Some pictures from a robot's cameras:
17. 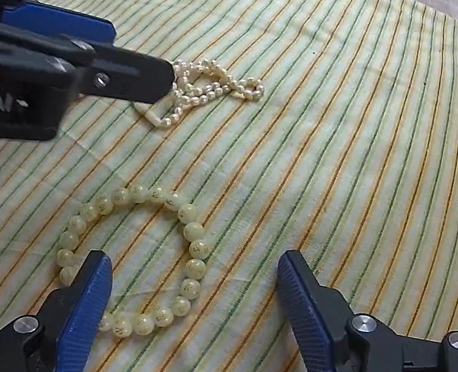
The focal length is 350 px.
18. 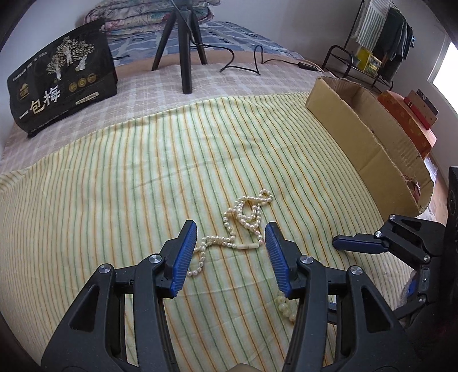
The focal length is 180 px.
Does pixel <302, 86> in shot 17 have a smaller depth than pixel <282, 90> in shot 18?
yes
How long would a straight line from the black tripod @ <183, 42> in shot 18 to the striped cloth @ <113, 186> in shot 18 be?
238 mm
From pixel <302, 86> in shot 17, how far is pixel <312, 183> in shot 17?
56 mm
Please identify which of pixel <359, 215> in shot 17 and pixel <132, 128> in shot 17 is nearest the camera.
pixel <359, 215> in shot 17
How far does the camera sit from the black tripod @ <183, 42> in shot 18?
211 mm
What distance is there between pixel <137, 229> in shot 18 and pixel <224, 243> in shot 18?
75 mm
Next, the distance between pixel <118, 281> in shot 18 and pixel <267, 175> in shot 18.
158 mm
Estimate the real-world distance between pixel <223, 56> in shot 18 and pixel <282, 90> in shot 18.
187 mm
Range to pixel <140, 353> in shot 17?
109 mm
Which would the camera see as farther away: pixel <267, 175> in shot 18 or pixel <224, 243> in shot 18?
pixel <267, 175> in shot 18
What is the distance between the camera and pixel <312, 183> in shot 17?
140 mm
